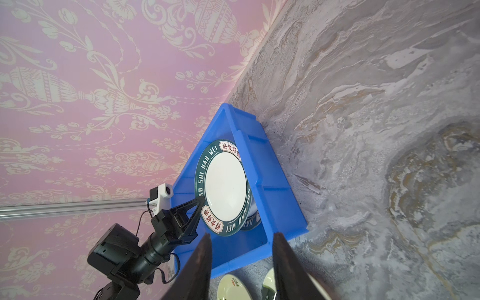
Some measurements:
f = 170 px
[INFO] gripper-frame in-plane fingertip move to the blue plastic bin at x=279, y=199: Right: 5.9 cm / down: 9.2 cm
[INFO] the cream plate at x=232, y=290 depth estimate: 38.3 cm
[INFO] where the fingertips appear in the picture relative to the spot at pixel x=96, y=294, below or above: Above
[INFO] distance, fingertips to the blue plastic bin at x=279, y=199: 17.0 cm
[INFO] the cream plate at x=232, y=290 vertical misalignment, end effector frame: Down: 35.9 cm
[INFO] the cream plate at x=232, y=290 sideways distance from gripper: Left: 1.7 cm
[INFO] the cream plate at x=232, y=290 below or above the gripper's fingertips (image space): Below
